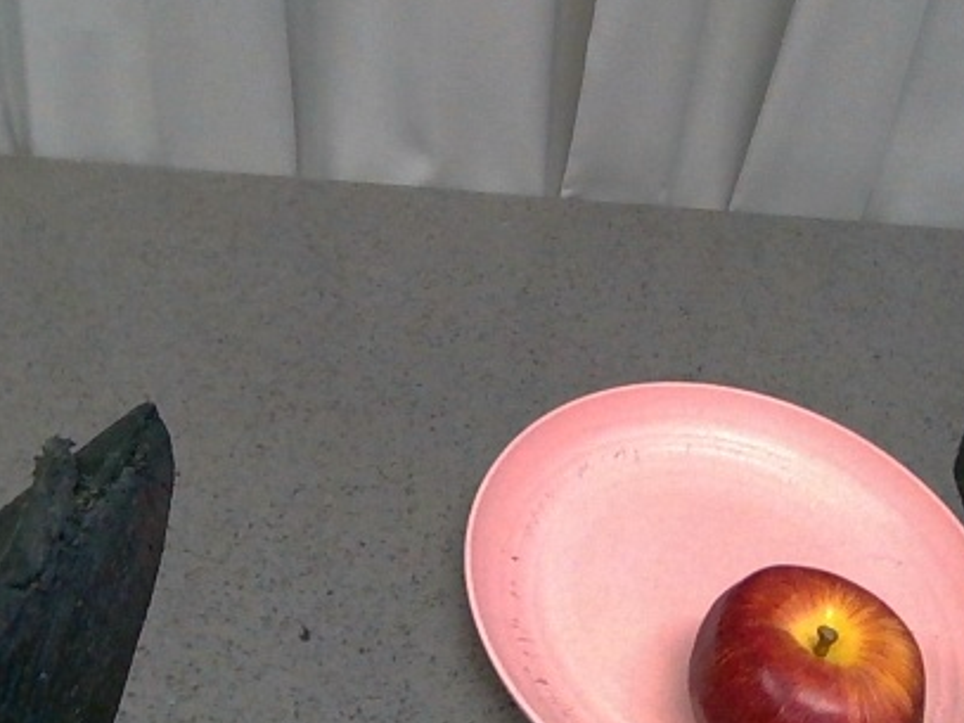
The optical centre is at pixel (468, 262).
1. Output the position of the apple minus the position of the fingertips, along camera axes x right, y down, z forward, in mm.
(100, 115, 202)
